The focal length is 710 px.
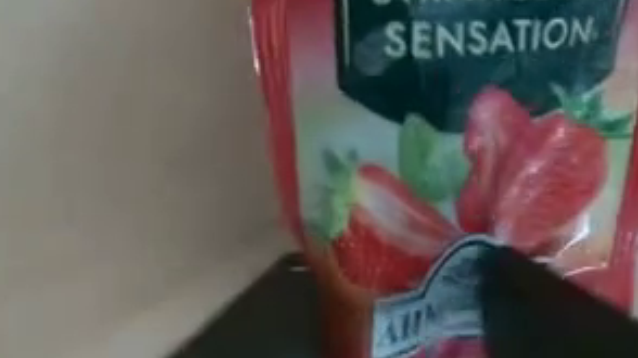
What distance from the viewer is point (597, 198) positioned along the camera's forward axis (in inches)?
3.92

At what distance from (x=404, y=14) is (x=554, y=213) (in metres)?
0.036

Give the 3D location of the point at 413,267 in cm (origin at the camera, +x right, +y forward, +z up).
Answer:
(1.3, 9.5, -1.2)

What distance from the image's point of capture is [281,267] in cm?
9.7

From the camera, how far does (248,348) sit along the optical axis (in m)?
0.073

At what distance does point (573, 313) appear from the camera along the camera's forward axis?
8.0cm

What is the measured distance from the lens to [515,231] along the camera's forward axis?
0.097 m

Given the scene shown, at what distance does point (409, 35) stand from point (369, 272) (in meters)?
0.032

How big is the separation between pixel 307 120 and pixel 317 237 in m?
0.016

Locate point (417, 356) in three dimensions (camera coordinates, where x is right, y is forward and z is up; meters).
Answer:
(0.014, 0.099, -0.025)

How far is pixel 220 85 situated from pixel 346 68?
2.2cm

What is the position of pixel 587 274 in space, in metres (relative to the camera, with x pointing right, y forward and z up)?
(0.040, 0.104, -0.014)

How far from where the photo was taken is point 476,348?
101mm

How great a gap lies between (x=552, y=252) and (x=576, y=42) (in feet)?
0.098

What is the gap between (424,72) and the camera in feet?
0.288

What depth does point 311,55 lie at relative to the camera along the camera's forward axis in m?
0.087

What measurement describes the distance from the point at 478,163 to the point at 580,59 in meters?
0.019

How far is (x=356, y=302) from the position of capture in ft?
0.316
